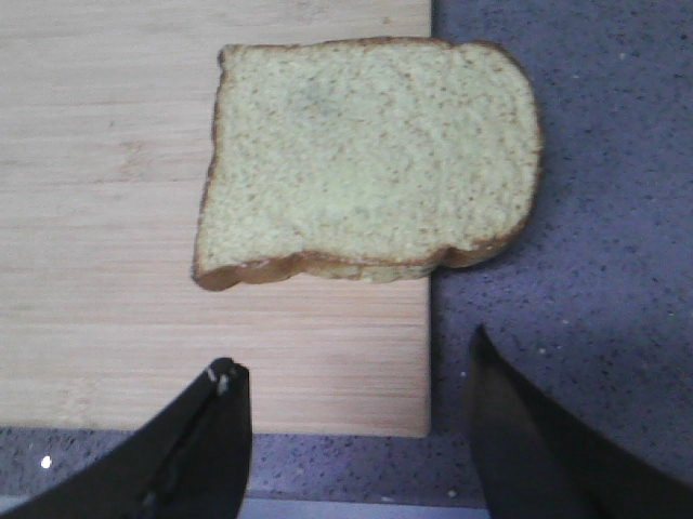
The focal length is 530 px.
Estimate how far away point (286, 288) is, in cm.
22.8
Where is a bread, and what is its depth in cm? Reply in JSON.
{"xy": [374, 159], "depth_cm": 22.4}
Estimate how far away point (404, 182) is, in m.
0.22
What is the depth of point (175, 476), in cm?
7.5
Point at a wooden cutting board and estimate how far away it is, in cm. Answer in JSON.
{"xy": [109, 329], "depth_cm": 22.9}
